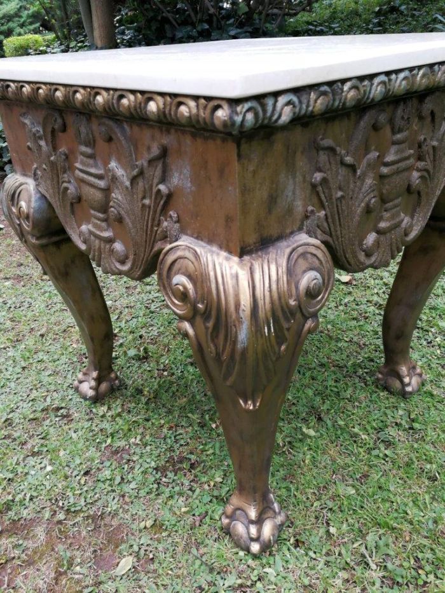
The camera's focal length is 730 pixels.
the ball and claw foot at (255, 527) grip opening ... 9.0 centimeters.
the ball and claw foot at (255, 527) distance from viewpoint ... 107.6 centimeters.
